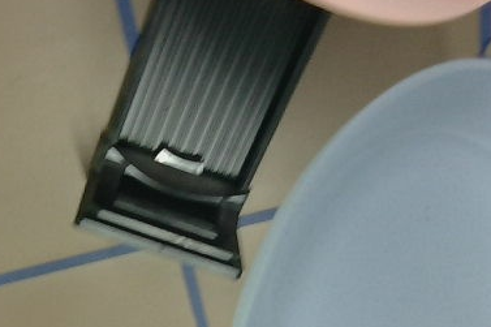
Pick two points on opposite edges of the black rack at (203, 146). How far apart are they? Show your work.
Real size ≈ 10.8 cm
Opposite edges: (127, 70), (278, 122)
Size in the image = √((278 - 127)² + (122 - 70)²) = 160 px
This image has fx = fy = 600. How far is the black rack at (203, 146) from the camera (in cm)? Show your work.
Depth = focal length × real size / size in the image = 600 × 10.8 / 160 = 40.5 cm
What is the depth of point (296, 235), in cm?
17.1
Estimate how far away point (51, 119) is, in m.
0.425
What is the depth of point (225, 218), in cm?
43.6
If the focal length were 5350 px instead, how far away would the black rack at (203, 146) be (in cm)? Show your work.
Depth = focal length × real size / size in the image = 5350 × 10.8 / 160 = 361.1 cm
